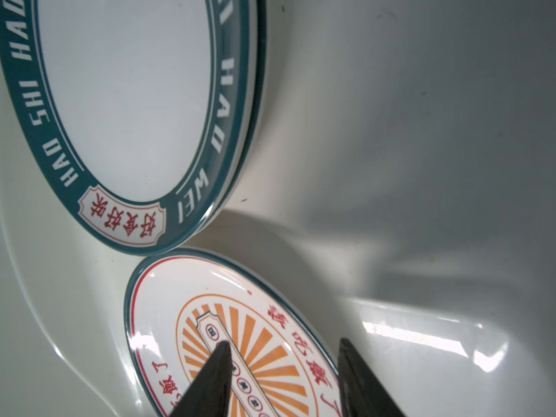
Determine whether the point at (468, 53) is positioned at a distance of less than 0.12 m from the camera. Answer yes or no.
yes
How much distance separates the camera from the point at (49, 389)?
about 0.188 m
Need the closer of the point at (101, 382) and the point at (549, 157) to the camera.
the point at (549, 157)
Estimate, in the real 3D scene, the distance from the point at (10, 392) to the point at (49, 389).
about 0.023 m
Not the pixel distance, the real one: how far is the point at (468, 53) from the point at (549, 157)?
about 0.036 m
